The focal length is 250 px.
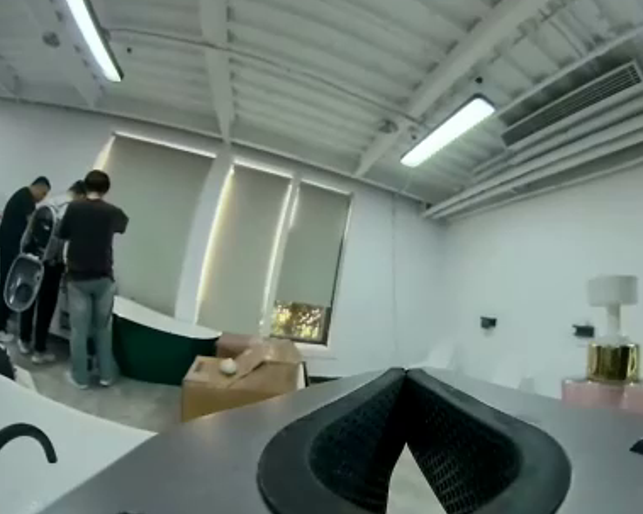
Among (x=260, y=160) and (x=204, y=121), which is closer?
(x=204, y=121)

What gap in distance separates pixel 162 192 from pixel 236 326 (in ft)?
6.184

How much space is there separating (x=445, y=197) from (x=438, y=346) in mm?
2165

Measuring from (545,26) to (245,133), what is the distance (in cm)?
311.5

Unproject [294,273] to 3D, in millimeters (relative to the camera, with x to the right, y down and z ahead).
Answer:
(-346, 215, 3322)

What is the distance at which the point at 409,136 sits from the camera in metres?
2.442

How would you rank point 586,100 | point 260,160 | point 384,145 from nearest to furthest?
1. point 586,100
2. point 384,145
3. point 260,160

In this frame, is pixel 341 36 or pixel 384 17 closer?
pixel 384 17

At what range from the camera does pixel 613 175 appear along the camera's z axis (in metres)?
1.215

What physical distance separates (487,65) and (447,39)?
369 mm

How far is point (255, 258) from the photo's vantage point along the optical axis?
3.251 m

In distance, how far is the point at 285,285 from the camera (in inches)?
129.85

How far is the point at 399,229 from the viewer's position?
3552 millimetres

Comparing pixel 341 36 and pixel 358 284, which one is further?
pixel 358 284

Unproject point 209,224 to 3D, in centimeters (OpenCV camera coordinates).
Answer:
(-137.1, -37.6, 314.5)

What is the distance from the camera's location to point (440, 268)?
3.569m

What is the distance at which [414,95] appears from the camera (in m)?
1.800

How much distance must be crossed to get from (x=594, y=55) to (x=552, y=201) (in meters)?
1.589

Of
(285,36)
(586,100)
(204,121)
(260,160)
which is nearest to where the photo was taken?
(586,100)

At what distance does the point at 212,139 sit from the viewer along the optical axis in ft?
10.566

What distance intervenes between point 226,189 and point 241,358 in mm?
2158

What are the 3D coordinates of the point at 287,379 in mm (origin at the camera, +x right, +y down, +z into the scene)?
(-256, 824, 1705)

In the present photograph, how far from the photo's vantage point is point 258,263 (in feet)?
10.668
